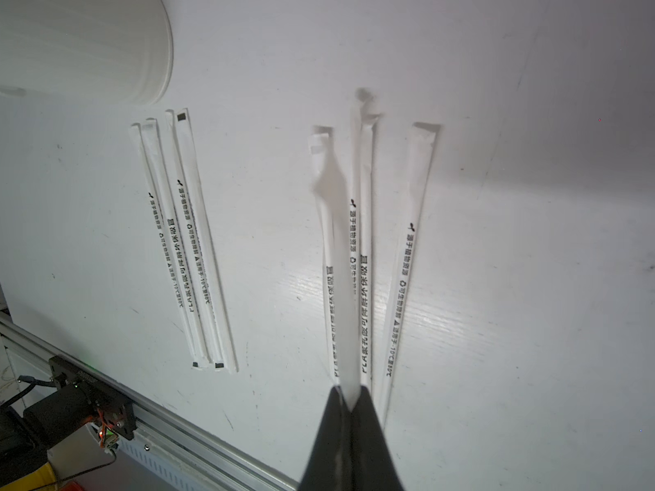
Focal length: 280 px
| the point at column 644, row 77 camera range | 11 centimetres |
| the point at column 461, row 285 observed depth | 17 centimetres |
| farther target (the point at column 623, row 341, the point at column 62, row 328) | the point at column 62, row 328 |
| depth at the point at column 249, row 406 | 30 centimetres |
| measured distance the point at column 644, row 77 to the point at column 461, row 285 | 12 centimetres |
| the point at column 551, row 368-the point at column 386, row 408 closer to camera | the point at column 551, row 368 |
